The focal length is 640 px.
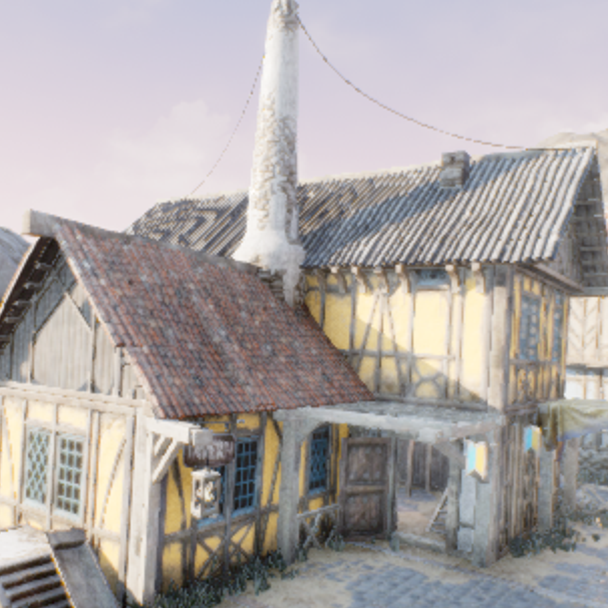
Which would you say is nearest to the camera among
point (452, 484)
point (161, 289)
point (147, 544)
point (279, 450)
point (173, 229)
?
point (147, 544)

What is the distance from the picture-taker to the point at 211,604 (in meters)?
9.21

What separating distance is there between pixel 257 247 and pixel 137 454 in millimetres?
6685

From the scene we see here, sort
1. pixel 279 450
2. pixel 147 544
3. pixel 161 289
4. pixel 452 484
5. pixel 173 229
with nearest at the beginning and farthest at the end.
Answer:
pixel 147 544
pixel 161 289
pixel 279 450
pixel 452 484
pixel 173 229

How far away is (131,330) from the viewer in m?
9.38

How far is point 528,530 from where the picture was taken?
48.8ft

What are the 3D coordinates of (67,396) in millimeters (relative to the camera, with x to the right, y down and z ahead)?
(-3845, 1508, 9999)

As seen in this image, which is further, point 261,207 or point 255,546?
point 261,207

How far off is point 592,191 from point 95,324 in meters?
12.1

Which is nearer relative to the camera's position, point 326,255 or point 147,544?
point 147,544

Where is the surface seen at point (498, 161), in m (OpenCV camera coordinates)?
(4.59, -3.36, 16.14)

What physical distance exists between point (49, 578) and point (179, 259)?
604 centimetres

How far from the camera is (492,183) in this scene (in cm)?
1518

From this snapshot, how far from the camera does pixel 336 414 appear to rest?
442 inches

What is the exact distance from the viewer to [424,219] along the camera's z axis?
48.5ft

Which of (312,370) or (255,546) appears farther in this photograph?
(312,370)

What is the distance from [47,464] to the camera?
1018cm

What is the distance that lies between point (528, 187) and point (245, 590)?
1008cm

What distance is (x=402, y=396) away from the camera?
13847 mm

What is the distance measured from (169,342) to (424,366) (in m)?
5.90

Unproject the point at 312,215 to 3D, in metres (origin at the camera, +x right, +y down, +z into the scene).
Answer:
(0.14, -2.24, 16.94)

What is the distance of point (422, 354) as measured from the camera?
13.7 meters

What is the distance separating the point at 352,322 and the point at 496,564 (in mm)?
5748
